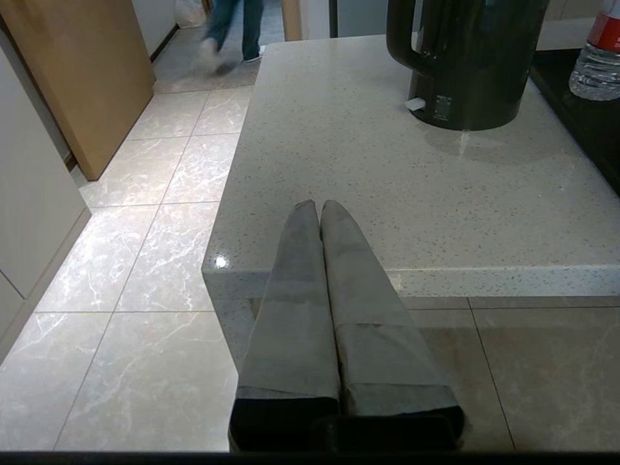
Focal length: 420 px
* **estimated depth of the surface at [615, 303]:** 4.5 ft
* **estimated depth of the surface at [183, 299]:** 5.1 ft
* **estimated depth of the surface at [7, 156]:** 4.7 ft
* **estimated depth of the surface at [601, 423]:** 3.7 ft
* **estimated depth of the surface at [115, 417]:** 4.0 ft
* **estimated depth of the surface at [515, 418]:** 3.8 ft
